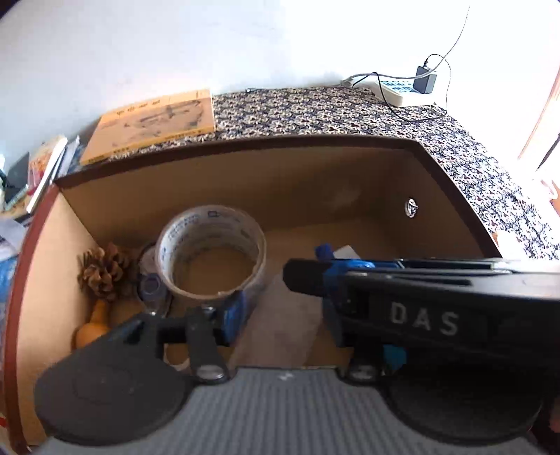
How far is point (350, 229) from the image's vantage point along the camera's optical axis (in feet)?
0.883

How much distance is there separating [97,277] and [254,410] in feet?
0.655

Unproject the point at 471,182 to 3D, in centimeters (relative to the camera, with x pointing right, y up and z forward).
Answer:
(30.8, 8.6, 35.7)

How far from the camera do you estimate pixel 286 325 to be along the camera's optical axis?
7.24 inches

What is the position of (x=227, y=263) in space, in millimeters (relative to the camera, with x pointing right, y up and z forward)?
(-56, -27, 232)

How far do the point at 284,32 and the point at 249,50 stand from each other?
0.278 feet

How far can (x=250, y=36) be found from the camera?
414mm

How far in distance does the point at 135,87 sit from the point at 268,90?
0.964 feet

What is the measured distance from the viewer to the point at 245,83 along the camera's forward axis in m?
0.495

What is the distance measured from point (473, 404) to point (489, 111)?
1.148m

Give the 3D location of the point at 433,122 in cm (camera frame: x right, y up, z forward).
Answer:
(32.3, 24.9, 48.2)

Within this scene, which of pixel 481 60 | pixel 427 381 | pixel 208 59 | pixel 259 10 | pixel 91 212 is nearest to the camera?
pixel 427 381

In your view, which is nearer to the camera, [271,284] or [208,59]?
[271,284]

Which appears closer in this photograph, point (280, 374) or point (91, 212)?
point (280, 374)

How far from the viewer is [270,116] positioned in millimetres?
430

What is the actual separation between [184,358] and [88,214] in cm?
14.3

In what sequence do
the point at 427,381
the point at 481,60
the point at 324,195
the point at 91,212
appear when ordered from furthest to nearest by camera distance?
1. the point at 481,60
2. the point at 324,195
3. the point at 91,212
4. the point at 427,381

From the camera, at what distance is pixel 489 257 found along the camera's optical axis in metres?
0.139

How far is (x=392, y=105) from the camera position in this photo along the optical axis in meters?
0.506

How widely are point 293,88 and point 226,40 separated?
7.37 inches

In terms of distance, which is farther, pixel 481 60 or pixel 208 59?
pixel 481 60

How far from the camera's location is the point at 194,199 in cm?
19.7

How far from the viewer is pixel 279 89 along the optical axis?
513 mm
